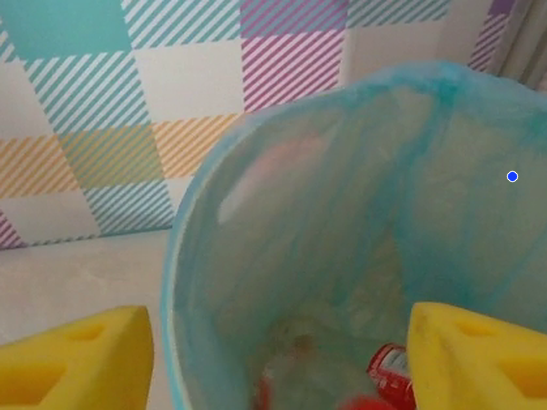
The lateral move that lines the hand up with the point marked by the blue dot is 5.1 inches to the right.
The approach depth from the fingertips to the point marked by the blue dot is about 6.9 inches.
